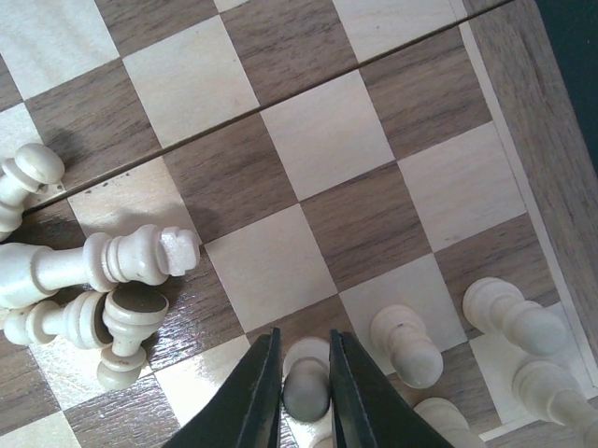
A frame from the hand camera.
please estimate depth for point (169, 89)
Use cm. 10.3 cm
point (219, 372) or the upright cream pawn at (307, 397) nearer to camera the upright cream pawn at (307, 397)
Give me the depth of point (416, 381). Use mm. 85 mm
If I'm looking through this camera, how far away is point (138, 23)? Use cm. 10.2 cm
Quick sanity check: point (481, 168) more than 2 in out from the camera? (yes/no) yes
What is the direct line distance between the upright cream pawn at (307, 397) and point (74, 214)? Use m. 0.082 m
